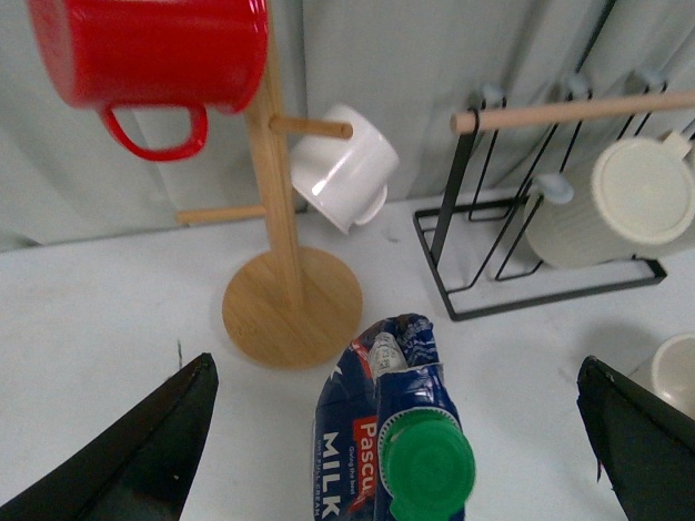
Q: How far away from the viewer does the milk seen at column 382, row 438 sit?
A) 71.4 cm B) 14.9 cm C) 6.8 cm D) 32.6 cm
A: B
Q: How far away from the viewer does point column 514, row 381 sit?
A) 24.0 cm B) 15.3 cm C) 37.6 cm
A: C
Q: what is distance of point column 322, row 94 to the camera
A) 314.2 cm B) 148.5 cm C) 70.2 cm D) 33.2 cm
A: D
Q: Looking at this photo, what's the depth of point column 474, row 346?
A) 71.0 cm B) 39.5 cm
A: B
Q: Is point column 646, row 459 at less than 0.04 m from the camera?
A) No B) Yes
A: A
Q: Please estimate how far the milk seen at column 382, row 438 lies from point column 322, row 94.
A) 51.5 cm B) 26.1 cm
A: B
